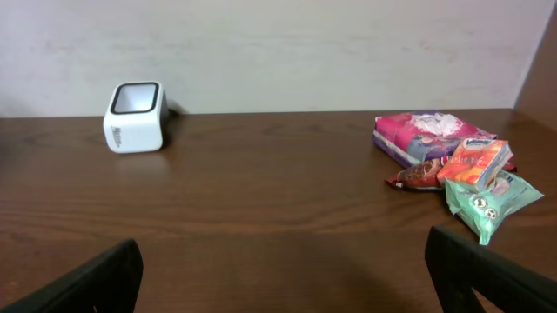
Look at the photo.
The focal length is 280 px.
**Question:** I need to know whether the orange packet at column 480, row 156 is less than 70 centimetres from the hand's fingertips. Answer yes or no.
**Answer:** yes

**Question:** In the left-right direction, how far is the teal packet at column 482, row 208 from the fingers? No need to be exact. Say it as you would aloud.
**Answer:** twenty-three centimetres right

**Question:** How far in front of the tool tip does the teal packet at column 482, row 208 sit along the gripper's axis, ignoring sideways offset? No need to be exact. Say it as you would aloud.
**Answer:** nineteen centimetres

